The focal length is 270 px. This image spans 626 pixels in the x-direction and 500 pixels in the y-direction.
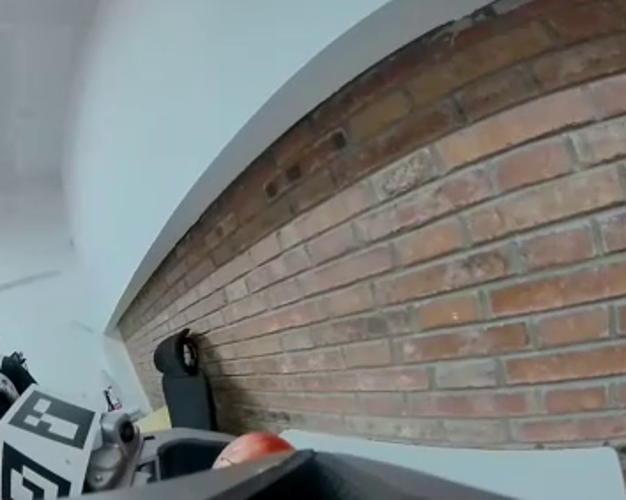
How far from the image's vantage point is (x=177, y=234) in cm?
76.7

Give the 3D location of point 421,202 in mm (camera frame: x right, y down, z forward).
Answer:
(167, -79, 407)

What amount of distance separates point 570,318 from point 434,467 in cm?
34.1

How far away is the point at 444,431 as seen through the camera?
0.384m

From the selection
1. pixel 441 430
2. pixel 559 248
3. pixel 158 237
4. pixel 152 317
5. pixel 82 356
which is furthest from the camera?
pixel 82 356

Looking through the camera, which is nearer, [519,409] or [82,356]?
[519,409]

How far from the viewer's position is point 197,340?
3.066 feet

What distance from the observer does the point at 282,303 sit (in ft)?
2.044

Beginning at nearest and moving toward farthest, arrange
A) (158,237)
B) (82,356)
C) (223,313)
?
1. (158,237)
2. (223,313)
3. (82,356)

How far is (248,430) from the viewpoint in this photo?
2.645ft

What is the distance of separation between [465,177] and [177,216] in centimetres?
62.6

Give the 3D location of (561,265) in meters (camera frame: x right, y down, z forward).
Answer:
(0.331, 0.000, 0.282)

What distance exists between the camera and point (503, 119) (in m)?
0.322

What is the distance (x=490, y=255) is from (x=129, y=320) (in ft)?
6.481

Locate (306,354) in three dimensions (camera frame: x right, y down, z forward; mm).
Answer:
(-16, 241, 589)

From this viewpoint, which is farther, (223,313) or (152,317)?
(152,317)

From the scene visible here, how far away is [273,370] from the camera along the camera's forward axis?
2.206ft

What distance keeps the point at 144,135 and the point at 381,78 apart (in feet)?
2.028

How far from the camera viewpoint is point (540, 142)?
29.4 centimetres

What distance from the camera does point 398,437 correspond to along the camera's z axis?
445 millimetres

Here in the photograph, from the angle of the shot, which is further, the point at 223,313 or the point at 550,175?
the point at 223,313

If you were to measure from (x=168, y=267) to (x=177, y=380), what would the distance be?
0.437 metres

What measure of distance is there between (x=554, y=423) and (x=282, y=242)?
0.623 metres
